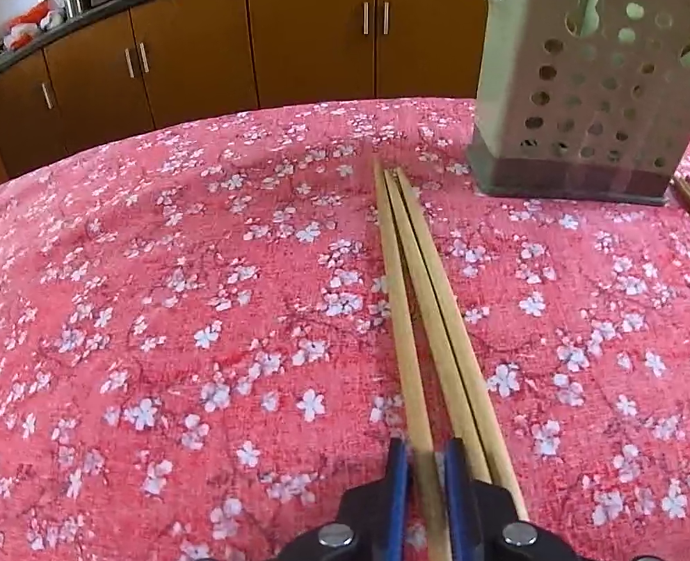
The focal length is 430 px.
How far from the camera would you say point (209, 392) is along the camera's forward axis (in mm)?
144

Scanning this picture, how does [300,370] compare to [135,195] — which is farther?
[135,195]

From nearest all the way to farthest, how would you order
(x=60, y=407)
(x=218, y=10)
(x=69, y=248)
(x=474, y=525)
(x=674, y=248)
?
1. (x=474, y=525)
2. (x=60, y=407)
3. (x=674, y=248)
4. (x=69, y=248)
5. (x=218, y=10)

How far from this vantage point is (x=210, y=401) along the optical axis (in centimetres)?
14.2

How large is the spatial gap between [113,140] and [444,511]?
1636 mm

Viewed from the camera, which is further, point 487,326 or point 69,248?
point 69,248

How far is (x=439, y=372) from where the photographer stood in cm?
13.8

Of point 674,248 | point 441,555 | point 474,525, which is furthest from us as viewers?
point 674,248

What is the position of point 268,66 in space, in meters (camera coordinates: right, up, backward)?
(-0.265, 0.677, -1.223)

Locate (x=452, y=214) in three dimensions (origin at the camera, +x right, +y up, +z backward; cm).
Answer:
(5.2, 3.4, -20.5)

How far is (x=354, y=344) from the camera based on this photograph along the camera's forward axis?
0.503 feet

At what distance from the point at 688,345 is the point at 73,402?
0.258m

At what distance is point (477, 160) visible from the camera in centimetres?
23.1

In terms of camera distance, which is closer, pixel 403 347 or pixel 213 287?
pixel 403 347

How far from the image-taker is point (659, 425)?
0.373 ft

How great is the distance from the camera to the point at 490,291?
166 millimetres

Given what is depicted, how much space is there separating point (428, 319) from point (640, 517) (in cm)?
10.2

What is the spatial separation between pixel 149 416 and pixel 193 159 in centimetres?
19.0

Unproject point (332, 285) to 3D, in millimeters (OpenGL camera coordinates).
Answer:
(-5, -2, -175)

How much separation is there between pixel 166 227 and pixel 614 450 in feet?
0.758

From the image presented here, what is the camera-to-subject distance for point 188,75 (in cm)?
121.8

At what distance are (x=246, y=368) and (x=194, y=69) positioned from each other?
136.2cm

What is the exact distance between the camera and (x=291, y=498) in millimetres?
115
